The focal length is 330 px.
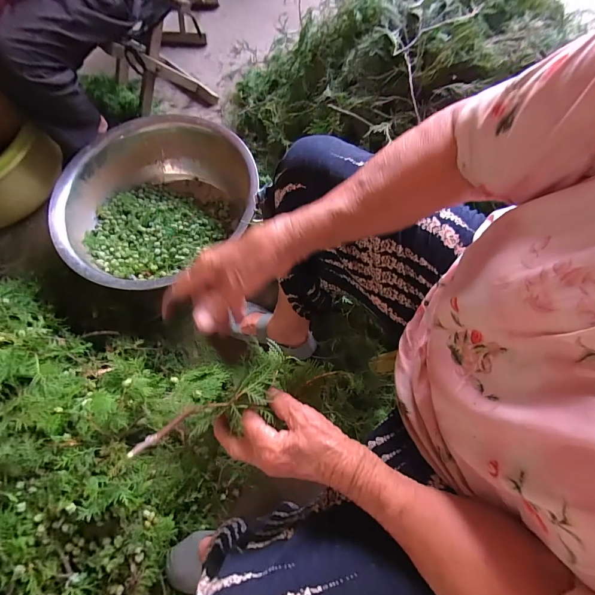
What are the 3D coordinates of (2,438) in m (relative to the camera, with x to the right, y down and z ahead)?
(-0.489, 0.234, 0.554)

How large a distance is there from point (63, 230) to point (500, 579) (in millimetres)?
868

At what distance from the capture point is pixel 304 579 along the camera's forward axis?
0.874 feet

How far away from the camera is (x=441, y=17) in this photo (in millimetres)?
597

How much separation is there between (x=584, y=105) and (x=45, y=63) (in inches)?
33.29

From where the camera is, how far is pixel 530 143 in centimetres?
23.3

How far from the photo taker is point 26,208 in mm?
843

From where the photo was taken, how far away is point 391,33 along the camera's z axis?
24.47 inches

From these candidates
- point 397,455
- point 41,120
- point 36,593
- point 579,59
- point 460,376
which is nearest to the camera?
point 579,59

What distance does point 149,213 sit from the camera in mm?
835

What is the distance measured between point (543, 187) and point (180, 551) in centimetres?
73.4

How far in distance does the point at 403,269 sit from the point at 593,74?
245 millimetres

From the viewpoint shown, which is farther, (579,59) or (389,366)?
(389,366)

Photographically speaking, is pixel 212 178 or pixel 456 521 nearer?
pixel 456 521

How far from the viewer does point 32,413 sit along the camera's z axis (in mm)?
565

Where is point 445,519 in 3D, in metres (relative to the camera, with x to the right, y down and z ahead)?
(0.113, 0.170, 0.257)

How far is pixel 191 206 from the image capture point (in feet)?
2.84

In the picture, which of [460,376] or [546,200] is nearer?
[546,200]

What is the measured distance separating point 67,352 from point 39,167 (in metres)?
0.49

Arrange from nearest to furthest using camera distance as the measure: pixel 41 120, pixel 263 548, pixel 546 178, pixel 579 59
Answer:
1. pixel 579 59
2. pixel 546 178
3. pixel 263 548
4. pixel 41 120

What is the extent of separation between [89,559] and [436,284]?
713 millimetres

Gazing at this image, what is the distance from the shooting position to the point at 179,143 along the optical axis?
0.83 m

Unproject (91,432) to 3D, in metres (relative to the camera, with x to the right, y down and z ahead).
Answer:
(-0.354, 0.233, 0.576)
